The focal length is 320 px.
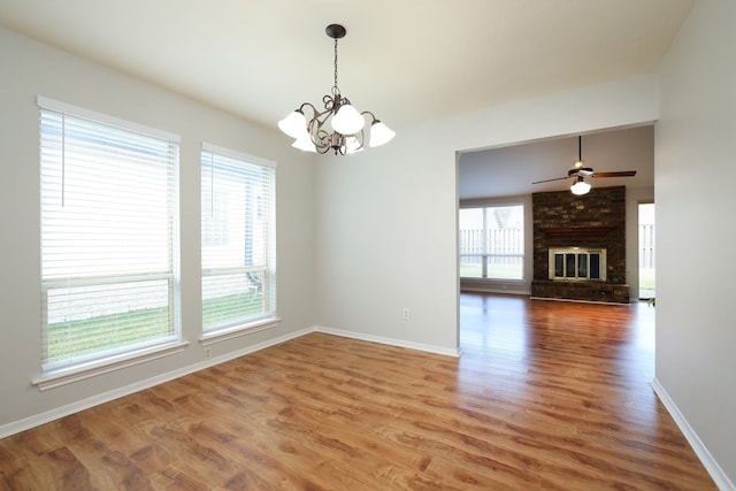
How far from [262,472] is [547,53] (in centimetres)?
336

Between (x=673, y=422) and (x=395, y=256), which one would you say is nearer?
(x=673, y=422)

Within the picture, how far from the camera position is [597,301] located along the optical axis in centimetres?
691

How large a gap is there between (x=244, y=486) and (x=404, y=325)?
2.54 metres

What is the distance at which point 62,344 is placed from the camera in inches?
94.2

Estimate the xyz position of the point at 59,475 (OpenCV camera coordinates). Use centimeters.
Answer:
(-166, 123, 173)

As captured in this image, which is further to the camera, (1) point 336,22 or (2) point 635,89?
(2) point 635,89

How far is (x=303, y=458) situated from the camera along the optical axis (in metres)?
1.86

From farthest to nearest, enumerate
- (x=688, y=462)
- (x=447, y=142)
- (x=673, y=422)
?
(x=447, y=142), (x=673, y=422), (x=688, y=462)

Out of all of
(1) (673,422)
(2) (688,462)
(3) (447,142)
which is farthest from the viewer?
(3) (447,142)

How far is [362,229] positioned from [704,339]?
10.5 feet

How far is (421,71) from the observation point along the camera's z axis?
268 centimetres

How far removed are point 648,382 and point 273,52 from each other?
4.16 metres

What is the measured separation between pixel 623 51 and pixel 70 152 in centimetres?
420

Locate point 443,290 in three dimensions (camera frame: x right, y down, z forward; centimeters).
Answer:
(85, 51, 365)

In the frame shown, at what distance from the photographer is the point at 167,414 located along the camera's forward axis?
2.35 m

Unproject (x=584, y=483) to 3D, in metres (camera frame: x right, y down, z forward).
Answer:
(1.10, 1.21, 1.63)

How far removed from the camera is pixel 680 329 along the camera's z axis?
2.18 meters

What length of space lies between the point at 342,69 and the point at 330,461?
2802mm

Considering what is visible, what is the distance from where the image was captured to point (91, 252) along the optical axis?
2516 mm

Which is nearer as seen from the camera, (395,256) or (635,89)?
(635,89)

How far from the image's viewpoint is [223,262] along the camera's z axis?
137 inches

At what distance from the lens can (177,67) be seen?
2.60m
